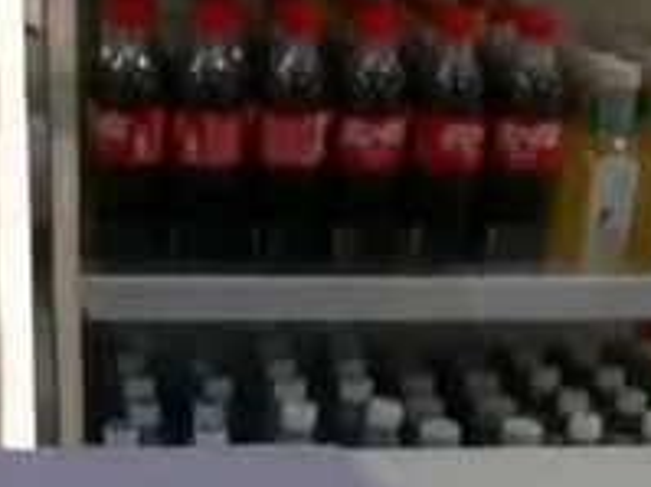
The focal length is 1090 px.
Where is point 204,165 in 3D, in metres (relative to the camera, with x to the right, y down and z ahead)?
(-0.104, -0.065, 0.934)

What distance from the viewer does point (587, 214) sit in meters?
0.987

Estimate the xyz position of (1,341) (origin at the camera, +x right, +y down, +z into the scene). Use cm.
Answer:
(-24.9, 7.6, 82.1)

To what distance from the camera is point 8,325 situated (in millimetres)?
821

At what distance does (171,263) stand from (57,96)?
6.76 inches

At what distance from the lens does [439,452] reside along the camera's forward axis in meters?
0.429

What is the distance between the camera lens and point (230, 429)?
1025 millimetres

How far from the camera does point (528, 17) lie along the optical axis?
38.88 inches

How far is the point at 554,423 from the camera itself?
106.9cm

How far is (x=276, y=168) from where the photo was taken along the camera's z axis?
3.101 ft

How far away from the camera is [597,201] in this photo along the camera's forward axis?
0.984 metres

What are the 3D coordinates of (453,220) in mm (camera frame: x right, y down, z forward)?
(112, -18, 977)

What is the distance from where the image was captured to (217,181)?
0.940m

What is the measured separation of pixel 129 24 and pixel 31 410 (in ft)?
1.067
